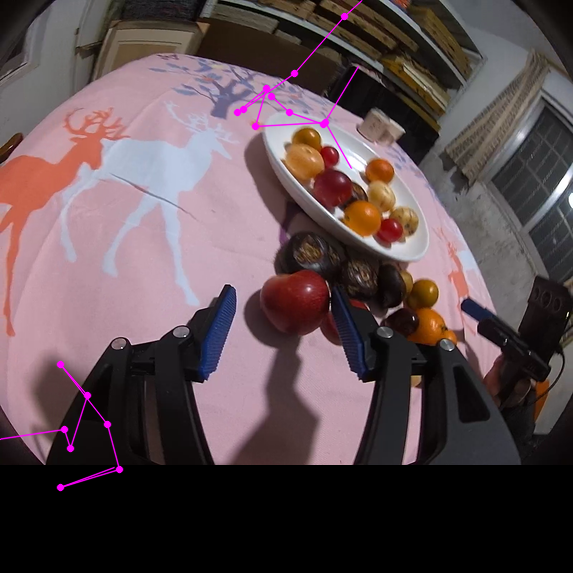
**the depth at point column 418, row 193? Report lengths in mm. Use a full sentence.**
Point column 418, row 193 sits 460 millimeters from the camera.

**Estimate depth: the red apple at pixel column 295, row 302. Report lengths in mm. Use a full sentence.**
In camera coordinates, the red apple at pixel column 295, row 302 has a depth of 110 millimeters.

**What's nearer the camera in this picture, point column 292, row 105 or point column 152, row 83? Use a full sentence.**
Between point column 152, row 83 and point column 292, row 105, the nearer to the camera turns out to be point column 152, row 83.

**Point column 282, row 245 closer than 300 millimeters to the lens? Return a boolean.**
True

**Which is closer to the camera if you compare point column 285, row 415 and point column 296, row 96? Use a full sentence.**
Between point column 285, row 415 and point column 296, row 96, the lens is nearest to point column 285, row 415.

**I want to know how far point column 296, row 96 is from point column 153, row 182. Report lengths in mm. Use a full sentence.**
The direct distance between point column 296, row 96 and point column 153, row 182 works out to 484 millimeters.

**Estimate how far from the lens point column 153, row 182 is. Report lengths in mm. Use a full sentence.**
In camera coordinates, point column 153, row 182 has a depth of 151 millimeters.

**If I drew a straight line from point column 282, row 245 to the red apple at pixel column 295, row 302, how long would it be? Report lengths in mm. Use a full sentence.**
The red apple at pixel column 295, row 302 lies at a distance from point column 282, row 245 of about 74 millimeters.

